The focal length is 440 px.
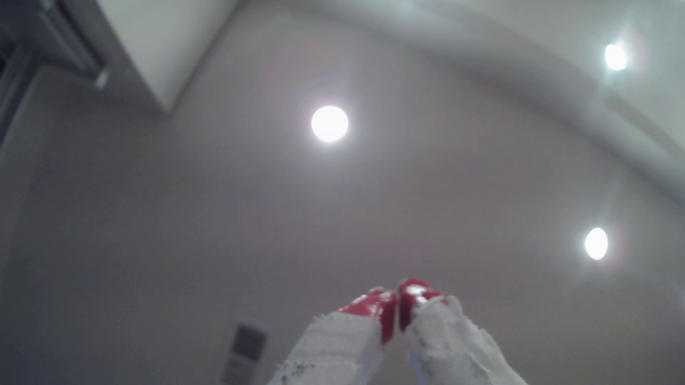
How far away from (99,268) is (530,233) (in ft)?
3.678

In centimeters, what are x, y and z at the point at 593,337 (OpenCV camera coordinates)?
(68.6, 40.1, 106.5)

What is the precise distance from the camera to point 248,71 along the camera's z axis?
1.044 m

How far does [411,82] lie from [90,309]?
1036 mm

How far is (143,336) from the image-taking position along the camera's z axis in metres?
0.904

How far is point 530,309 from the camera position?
1.050 metres

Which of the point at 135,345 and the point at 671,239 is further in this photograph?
the point at 671,239

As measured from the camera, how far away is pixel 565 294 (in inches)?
42.20

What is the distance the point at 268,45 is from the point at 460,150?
56.5cm

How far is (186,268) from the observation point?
949 millimetres

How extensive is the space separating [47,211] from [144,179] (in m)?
0.346

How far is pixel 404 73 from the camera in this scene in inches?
43.42

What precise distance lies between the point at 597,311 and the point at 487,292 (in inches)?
15.53

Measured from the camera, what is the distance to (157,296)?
0.927m

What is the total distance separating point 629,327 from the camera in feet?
3.578

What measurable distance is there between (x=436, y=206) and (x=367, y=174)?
185 mm

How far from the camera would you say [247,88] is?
1.036 meters

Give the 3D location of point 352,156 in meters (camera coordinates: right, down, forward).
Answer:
(-0.018, -0.107, 1.046)

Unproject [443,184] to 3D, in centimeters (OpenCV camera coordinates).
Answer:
(20.4, -4.2, 106.8)
